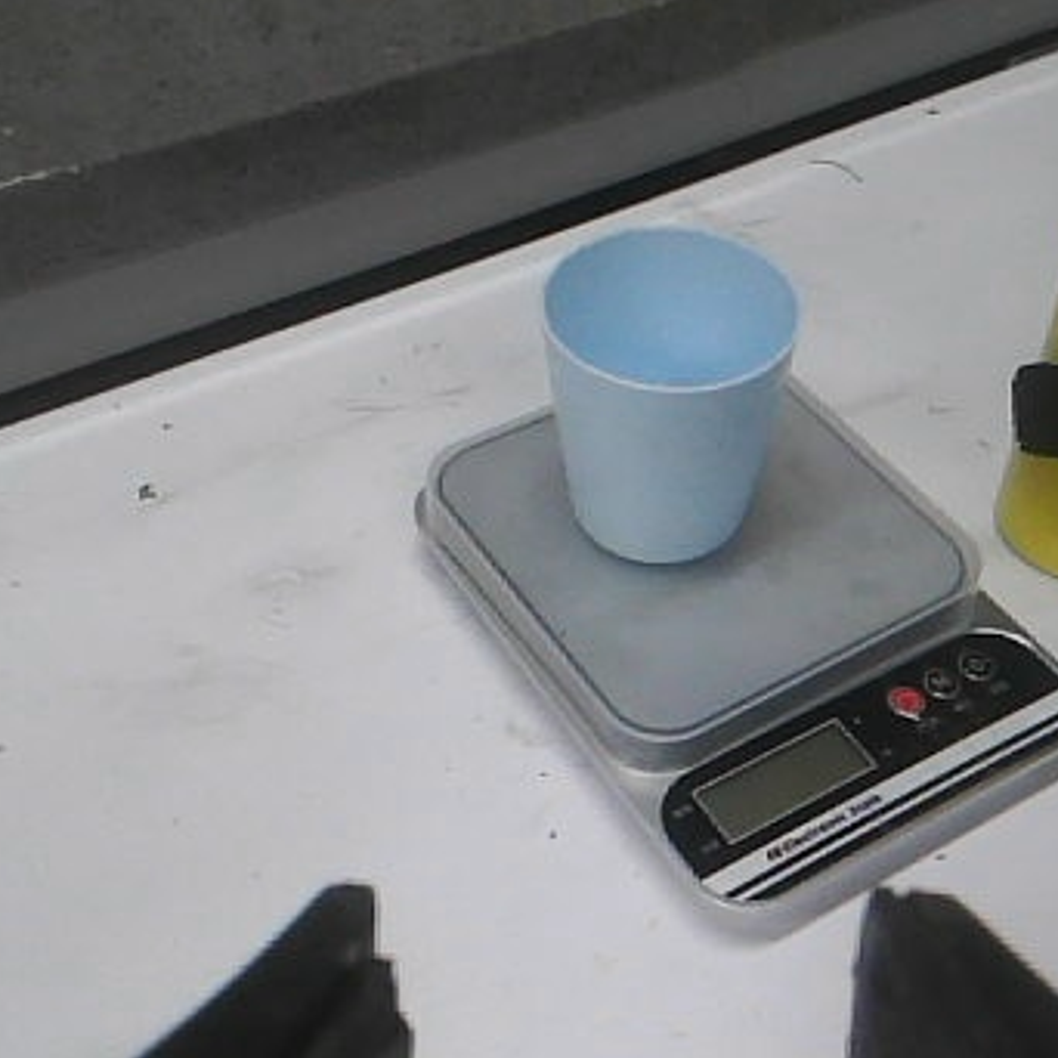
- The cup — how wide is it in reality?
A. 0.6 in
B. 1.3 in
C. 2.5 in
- C.
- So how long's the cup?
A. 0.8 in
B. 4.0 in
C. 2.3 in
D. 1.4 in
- B.
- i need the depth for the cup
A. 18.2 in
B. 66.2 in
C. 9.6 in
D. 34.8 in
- A.
